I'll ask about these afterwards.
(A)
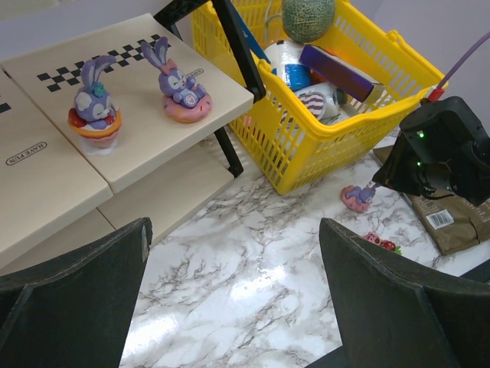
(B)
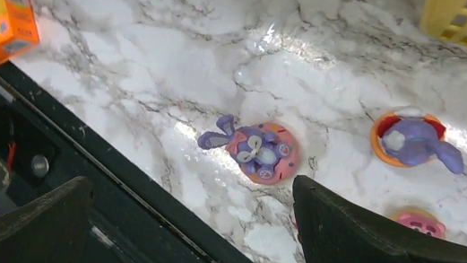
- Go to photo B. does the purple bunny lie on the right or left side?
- right
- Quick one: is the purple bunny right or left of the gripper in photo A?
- left
